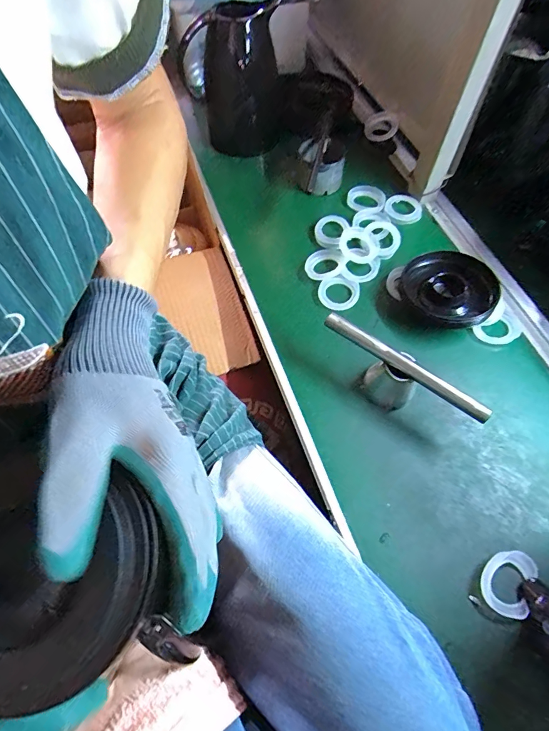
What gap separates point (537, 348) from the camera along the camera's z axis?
0.536 metres

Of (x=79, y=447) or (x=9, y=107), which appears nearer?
(x=9, y=107)

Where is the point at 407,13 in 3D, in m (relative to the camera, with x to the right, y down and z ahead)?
(0.200, -0.529, 0.610)

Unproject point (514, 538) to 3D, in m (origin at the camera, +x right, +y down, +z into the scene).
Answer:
(0.251, 0.181, 0.426)

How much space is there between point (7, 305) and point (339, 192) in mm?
584

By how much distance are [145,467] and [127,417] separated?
0.028m

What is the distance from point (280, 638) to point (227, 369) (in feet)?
1.126

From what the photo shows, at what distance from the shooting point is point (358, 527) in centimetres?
42.7

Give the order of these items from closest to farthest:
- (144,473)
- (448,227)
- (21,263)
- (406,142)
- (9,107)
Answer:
(9,107) → (21,263) → (144,473) → (448,227) → (406,142)

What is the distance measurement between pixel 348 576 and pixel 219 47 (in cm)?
75.0

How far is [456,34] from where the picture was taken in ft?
1.555

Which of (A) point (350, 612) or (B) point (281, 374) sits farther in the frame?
(B) point (281, 374)

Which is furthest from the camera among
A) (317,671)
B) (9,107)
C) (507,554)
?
(507,554)

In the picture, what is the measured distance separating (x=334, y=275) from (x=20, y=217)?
1.475 ft

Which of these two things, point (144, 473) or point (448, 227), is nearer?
point (144, 473)

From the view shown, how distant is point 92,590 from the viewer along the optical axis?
0.194 metres

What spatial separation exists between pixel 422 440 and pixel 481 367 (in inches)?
5.10

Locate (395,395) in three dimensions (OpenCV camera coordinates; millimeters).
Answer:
(145, 36, 486)

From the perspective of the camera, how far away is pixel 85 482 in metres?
0.194

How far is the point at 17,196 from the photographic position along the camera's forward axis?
166mm

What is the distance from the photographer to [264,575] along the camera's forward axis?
0.993 feet

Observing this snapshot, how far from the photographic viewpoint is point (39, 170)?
0.166m

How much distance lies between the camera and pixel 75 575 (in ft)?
0.608
